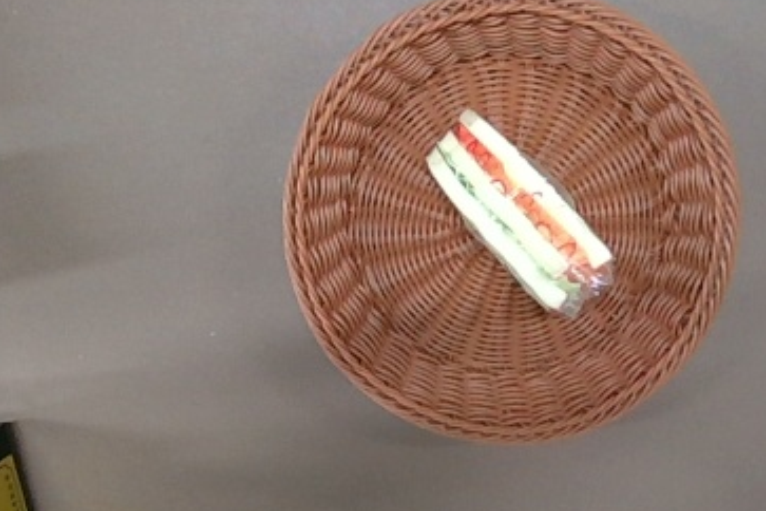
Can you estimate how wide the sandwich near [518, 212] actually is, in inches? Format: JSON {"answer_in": 2.1}
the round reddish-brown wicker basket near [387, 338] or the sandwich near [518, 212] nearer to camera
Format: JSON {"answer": "sandwich"}
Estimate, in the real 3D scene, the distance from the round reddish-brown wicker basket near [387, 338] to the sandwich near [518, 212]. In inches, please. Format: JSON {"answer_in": 5.8}
